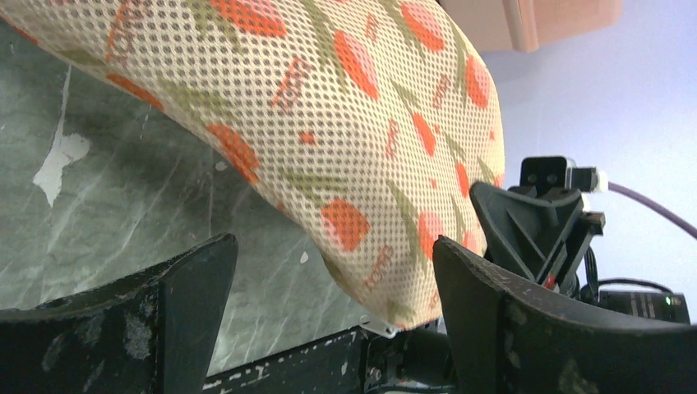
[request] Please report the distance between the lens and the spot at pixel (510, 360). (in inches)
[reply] 3.1 in.
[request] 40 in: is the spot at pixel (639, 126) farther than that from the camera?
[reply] Nope.
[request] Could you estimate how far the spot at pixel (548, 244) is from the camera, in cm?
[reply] 25.0 cm.
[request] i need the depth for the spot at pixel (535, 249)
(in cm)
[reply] 24.2 cm.
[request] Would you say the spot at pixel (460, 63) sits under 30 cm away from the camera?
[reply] Yep.
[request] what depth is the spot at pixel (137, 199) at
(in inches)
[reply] 7.3 in.
